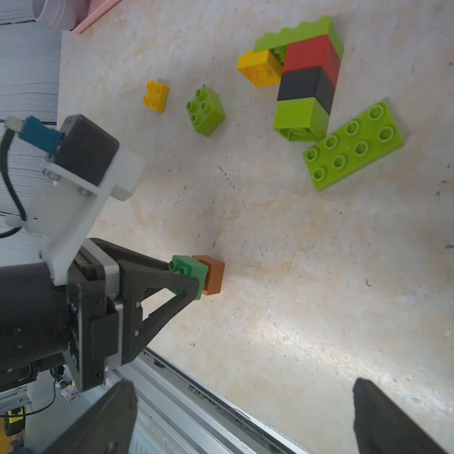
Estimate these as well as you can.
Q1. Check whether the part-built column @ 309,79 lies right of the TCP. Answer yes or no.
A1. yes

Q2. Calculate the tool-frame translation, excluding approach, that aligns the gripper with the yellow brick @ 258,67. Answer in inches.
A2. To center the yellow brick @ 258,67 on the tool axis, the gripper moves 0.4 in to the right and 4.5 in up.

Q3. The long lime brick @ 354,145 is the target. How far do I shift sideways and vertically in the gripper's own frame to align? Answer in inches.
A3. It's 2.9 in to the right and 2.5 in up.

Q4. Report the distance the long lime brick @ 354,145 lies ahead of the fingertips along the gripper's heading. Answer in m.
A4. I'd say 0.123 m.

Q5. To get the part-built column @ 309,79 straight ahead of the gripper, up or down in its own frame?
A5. It's up in the gripper's frame.

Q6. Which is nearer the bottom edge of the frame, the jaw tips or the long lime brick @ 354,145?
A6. The jaw tips are nearer the bottom of the frame than the long lime brick @ 354,145.

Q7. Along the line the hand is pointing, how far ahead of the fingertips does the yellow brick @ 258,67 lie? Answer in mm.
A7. Looks like 190 mm.

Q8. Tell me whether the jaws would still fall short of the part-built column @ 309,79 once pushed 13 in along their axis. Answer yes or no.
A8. no

